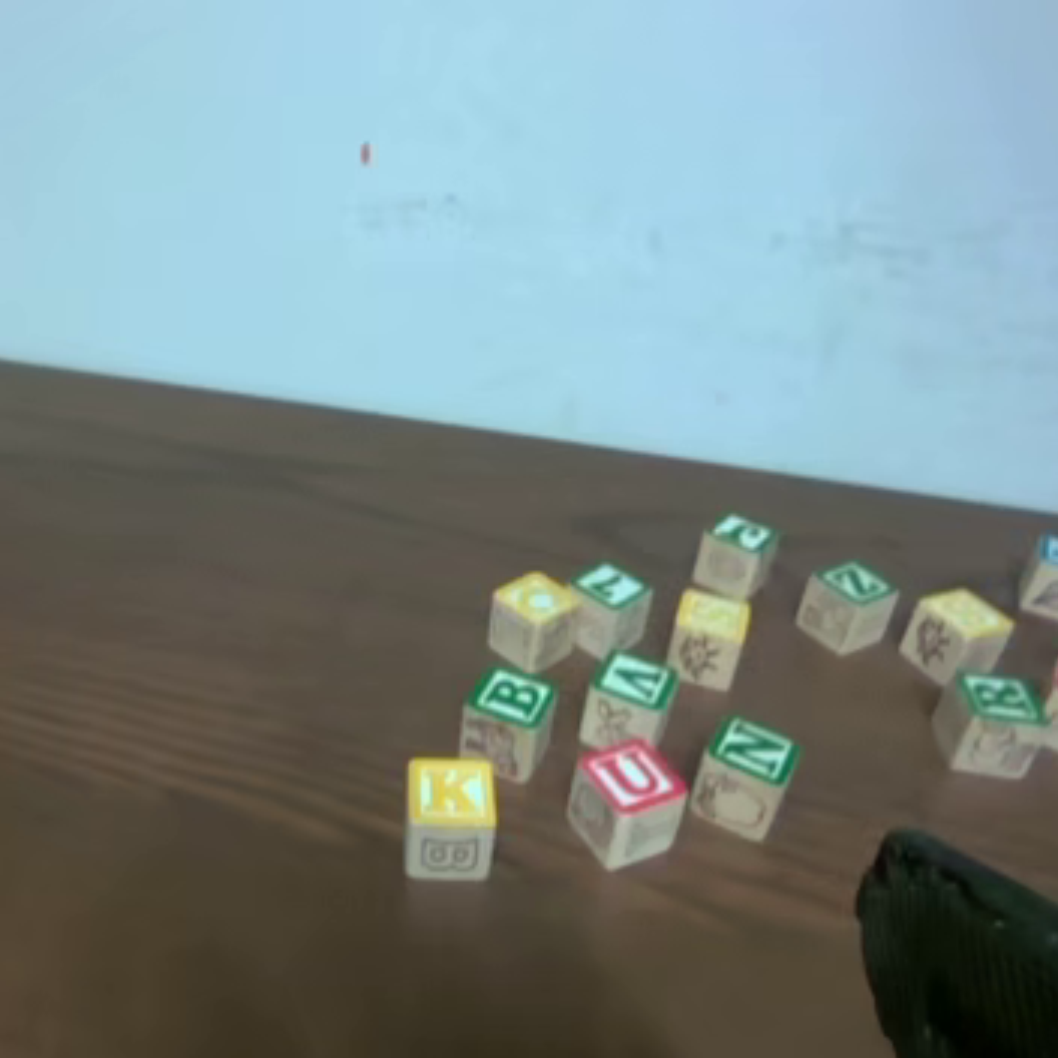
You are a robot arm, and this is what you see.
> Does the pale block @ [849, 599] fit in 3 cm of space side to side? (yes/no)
no
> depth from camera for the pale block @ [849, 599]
17.7 in
